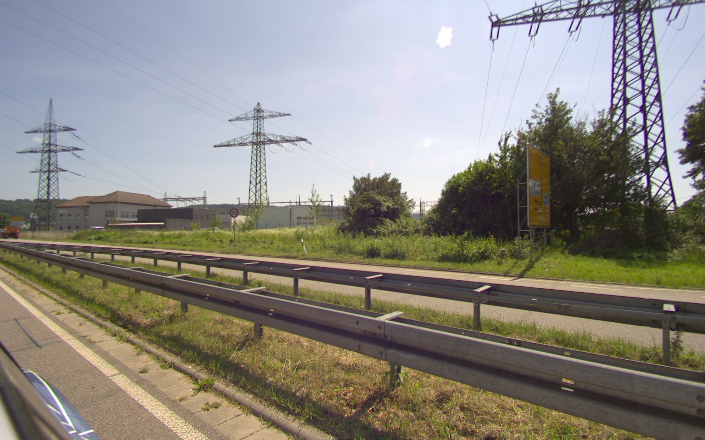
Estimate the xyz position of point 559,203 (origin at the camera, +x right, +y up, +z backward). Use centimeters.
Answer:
(1350, 93, -2324)

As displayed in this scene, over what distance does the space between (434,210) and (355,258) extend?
31.3 ft

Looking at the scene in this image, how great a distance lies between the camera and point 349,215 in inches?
1337

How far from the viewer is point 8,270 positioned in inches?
510

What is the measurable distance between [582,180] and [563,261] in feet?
27.1

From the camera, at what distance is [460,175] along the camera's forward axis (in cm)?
2667

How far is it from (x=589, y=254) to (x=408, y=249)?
8.87 metres

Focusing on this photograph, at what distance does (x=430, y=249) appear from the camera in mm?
18572

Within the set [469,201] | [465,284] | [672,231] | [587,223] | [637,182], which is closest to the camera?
[465,284]

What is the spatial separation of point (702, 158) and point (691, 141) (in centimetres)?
448

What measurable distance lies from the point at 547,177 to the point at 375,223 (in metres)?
14.8

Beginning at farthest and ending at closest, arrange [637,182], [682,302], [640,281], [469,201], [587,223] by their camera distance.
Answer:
[469,201]
[587,223]
[637,182]
[640,281]
[682,302]

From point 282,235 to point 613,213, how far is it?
24.2m

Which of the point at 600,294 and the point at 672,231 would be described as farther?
the point at 672,231

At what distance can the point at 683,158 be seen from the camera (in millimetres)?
21717

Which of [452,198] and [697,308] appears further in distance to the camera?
[452,198]

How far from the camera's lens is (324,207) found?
37.1m

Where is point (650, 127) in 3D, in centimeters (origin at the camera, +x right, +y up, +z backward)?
(2123, 621, -2567)

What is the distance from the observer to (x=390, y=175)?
120 ft

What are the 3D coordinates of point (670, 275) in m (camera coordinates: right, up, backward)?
(11.25, -1.91, -12.74)

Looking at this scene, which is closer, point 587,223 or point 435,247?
point 435,247

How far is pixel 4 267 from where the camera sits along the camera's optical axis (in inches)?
541

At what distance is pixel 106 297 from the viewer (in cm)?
725
